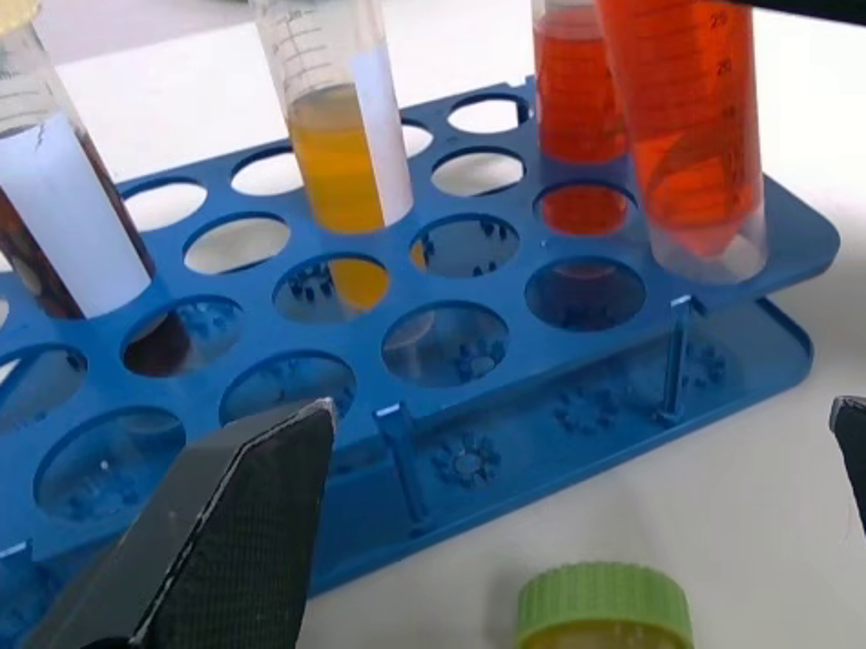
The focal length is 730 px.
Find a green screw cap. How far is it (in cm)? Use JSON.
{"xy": [577, 593], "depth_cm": 14.7}
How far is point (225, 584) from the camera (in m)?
0.068
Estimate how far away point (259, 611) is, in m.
0.075
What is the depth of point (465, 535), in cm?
18.0
